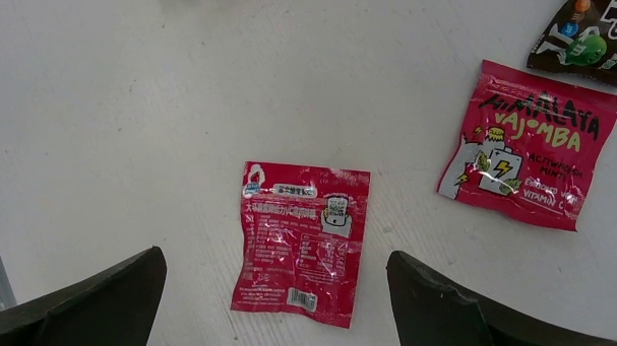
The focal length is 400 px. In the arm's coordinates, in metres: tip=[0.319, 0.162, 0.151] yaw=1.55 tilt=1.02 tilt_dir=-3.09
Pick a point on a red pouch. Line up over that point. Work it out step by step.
Red pouch: at (302, 241)
Where the gripper would land: (305, 263)
Offset right in the image ≈ -0.003 m
Offset up in the image ≈ 0.015 m
Image right, in the arm's axes = (cos(yaw), sin(yaw)) = (cos(1.55), sin(1.55)) = (0.021, 1.000)
Image up, in the arm's axes = (-sin(yaw), cos(yaw)) = (-1.000, 0.021)
Move = offset right × image right + offset up × image up = -0.003 × (0.021, 1.000) + 0.015 × (-1.000, 0.021) = (-0.015, -0.003) m
Goal = tip + move = (0.319, 0.162) + (-0.015, -0.003) = (0.304, 0.159) m
Length of the move = √((-0.015)² + (-0.003)²) = 0.015 m
Lined up before moving (within 0.02 m)? 0.015 < 0.02, so yes
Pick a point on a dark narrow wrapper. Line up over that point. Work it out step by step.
Dark narrow wrapper: at (587, 32)
Where the gripper would land: (305, 263)
Offset right in the image ≈ 0.180 m
Offset up in the image ≈ 0.145 m
Image right, in the arm's axes = (cos(yaw), sin(yaw)) = (cos(1.55), sin(1.55)) = (0.021, 1.000)
Image up, in the arm's axes = (-sin(yaw), cos(yaw)) = (-1.000, 0.021)
Move = offset right × image right + offset up × image up = 0.180 × (0.021, 1.000) + 0.145 × (-1.000, 0.021) = (-0.141, 0.183) m
Goal = tip + move = (0.319, 0.162) + (-0.141, 0.183) = (0.178, 0.345) m
Length of the move = √((-0.141)² + 0.183²) = 0.231 m
Lined up before moving (within 0.02 m)? 0.231 ≥ 0.02, so no
